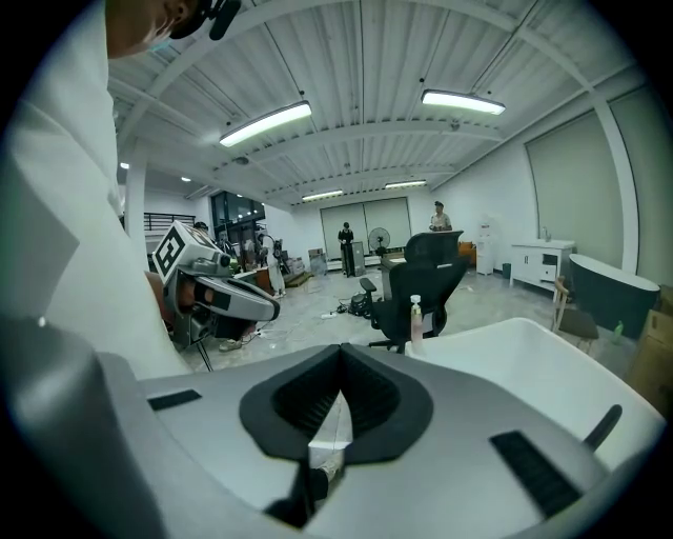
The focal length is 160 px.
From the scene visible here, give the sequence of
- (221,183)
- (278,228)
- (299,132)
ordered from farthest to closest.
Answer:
(278,228)
(221,183)
(299,132)

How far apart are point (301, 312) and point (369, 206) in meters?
3.752

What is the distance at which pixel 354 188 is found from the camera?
4.436 meters

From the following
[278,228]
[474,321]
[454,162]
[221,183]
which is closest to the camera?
[474,321]

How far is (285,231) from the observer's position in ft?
16.713

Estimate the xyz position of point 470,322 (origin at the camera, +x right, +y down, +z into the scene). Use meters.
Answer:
(1.543, 0.642, 1.488)

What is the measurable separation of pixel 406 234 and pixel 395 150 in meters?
2.639

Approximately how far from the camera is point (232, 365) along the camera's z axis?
1345mm

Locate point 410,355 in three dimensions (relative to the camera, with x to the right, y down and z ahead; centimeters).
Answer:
(30.7, 37.2, 59.2)

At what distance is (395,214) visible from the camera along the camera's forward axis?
15.475 ft

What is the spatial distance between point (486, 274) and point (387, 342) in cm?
327.2

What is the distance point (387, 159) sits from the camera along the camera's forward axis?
3181 mm

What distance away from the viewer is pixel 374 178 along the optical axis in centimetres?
383.5

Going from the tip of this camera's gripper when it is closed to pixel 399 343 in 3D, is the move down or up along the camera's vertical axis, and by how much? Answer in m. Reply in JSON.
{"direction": "down", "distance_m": 0.454}

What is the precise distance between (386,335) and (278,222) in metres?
5.076

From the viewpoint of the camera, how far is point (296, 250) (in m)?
5.165

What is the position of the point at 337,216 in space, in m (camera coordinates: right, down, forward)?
(-0.038, -1.617, 4.876)

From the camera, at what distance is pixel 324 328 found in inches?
78.68

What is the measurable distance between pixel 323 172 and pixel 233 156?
206.8cm

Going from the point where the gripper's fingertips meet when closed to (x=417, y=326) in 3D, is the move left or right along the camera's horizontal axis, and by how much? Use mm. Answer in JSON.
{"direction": "right", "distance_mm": 324}

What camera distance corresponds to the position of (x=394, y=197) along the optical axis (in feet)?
15.130

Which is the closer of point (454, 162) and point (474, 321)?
point (474, 321)

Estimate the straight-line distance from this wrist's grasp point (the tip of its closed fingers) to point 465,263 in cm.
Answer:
95.2

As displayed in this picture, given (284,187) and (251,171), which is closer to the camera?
(251,171)

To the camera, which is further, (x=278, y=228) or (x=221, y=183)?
(x=278, y=228)

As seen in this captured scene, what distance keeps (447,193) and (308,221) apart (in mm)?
4597

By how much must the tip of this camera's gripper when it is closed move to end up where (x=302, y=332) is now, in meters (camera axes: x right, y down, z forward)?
(-0.464, 0.793, 1.870)
